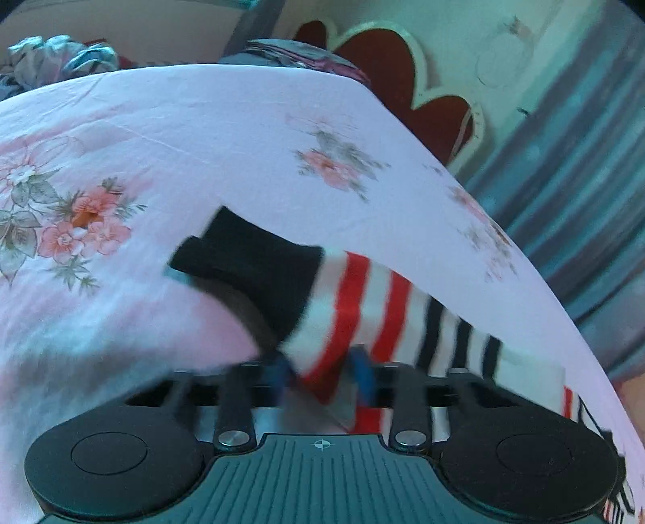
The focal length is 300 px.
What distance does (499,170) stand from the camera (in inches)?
47.33

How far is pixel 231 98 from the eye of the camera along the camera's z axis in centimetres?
25.5

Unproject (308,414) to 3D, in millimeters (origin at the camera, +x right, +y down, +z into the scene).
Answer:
(-6, 60, 124)

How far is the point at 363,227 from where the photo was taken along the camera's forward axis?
0.722ft

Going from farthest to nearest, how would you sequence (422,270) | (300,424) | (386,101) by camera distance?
(386,101), (422,270), (300,424)

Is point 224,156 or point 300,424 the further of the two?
point 224,156

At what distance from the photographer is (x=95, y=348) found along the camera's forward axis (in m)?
0.091

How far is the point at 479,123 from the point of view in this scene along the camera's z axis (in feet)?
3.936

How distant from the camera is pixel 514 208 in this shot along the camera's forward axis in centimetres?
122.0

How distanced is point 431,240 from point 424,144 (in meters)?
1.393

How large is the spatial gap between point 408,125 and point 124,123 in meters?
1.546

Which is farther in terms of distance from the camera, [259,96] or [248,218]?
[259,96]

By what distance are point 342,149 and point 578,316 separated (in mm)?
1507

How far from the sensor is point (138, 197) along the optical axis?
0.142 m

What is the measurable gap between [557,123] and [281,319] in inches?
60.24

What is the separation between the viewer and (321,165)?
0.249 metres

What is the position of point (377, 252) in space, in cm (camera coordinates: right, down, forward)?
(3.9, -1.9, 21.1)

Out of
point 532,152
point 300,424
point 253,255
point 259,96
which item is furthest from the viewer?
point 532,152

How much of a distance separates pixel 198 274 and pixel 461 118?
156.0cm

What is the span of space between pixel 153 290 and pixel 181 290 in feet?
0.043

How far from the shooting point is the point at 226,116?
232mm

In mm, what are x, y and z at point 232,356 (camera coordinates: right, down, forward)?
(-38, 32, 120)

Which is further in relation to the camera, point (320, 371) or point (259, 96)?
point (259, 96)
